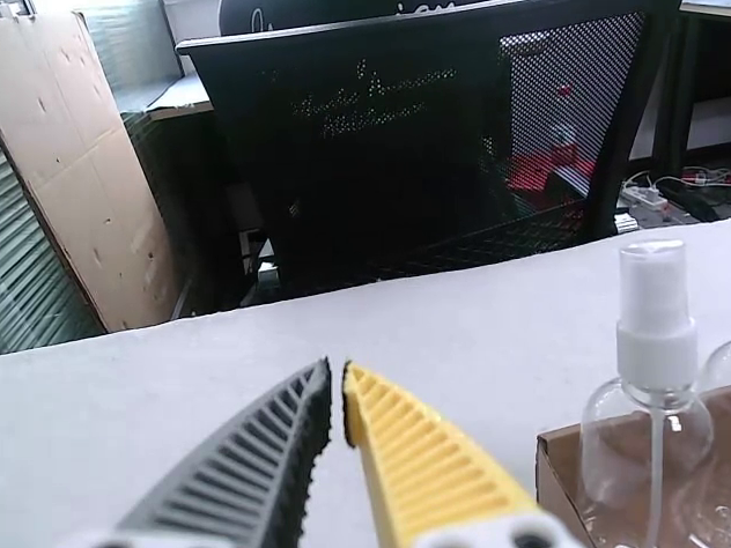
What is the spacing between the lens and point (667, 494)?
17.3 cm

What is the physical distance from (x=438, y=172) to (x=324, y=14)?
0.936 ft

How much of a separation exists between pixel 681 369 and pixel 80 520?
29.5 cm

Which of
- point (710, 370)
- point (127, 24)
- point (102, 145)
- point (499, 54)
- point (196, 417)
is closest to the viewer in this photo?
point (710, 370)

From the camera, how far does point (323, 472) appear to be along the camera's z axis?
0.942ft

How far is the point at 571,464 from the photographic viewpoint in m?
0.215

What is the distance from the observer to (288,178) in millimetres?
553

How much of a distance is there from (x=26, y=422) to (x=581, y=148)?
1.824 ft

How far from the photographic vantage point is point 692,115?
5.311 ft

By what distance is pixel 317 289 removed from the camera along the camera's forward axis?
2.150ft

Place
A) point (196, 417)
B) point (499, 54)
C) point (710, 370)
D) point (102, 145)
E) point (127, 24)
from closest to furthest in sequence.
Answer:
point (710, 370) < point (196, 417) < point (499, 54) < point (102, 145) < point (127, 24)

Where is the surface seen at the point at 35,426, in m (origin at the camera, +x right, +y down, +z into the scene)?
(-0.218, 0.100, 0.346)

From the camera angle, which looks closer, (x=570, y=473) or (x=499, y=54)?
(x=570, y=473)

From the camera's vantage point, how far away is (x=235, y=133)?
1.676 feet

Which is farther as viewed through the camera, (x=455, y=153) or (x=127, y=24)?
(x=127, y=24)

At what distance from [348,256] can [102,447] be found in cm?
36.3

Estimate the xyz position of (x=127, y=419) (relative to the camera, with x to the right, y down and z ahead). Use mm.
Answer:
(-154, 94, 340)

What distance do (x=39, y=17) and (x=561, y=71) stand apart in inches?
33.51

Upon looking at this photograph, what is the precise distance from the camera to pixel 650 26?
0.460m

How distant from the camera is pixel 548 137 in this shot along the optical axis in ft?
1.792

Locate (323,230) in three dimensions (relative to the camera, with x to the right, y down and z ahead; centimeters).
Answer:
(-4.9, -5.0, 60.4)

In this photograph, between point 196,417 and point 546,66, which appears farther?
point 546,66

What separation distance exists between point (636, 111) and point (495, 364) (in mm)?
344
